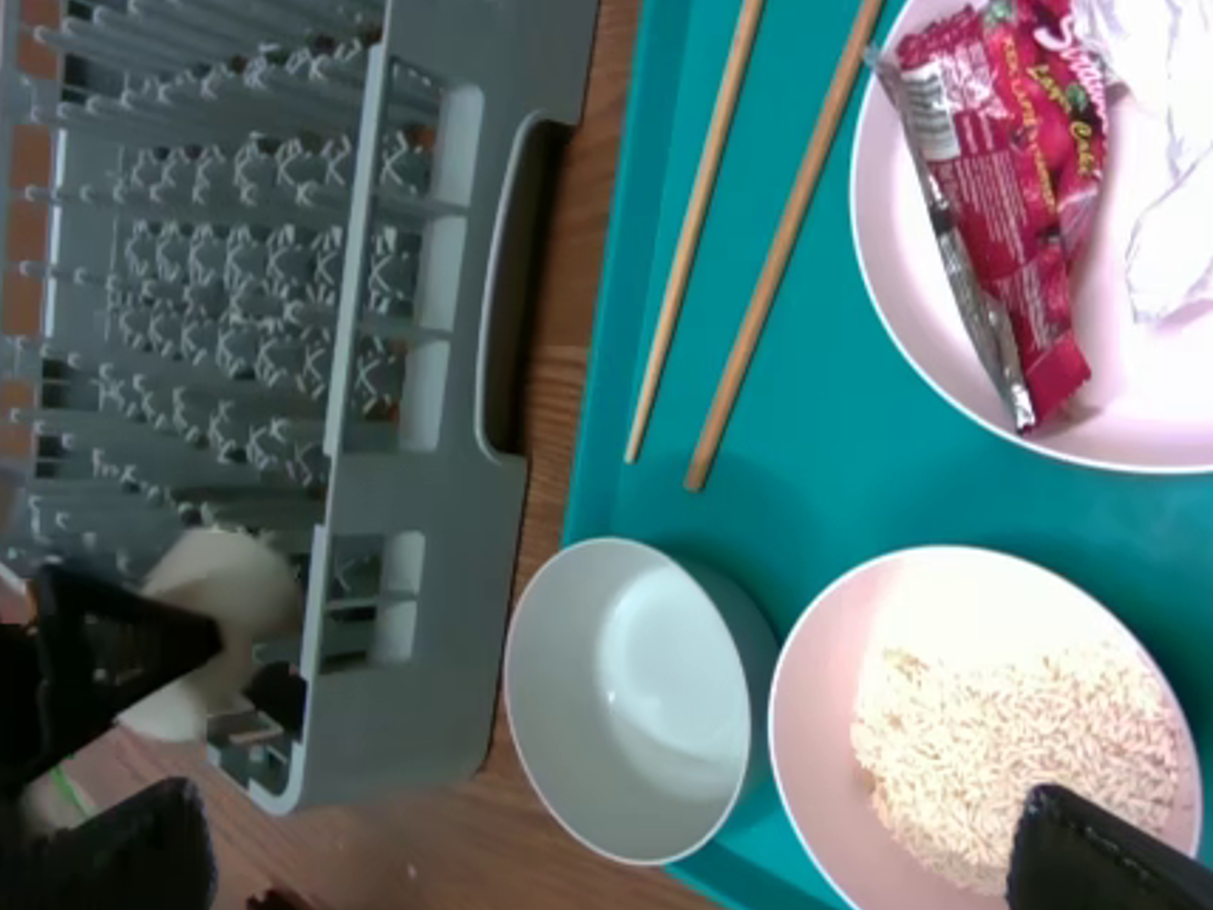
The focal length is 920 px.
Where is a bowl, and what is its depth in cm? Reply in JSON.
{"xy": [636, 667], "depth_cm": 38.9}
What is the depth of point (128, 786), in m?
0.758
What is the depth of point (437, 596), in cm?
41.8
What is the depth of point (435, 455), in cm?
40.0
